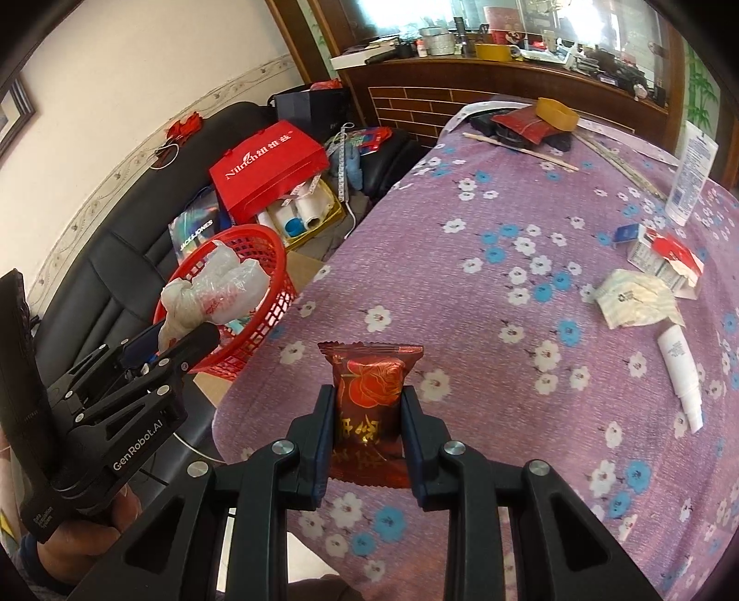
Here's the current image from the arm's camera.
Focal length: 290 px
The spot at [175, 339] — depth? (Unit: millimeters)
Depth: 152 mm.
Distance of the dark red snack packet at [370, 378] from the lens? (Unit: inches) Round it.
Looks like 4 in.
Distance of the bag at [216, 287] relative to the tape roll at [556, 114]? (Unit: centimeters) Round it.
Somewhere around 51 cm.
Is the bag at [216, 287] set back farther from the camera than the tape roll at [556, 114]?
no
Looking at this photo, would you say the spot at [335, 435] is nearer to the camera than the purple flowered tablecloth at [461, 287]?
yes
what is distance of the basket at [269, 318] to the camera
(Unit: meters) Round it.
0.27 m or so.
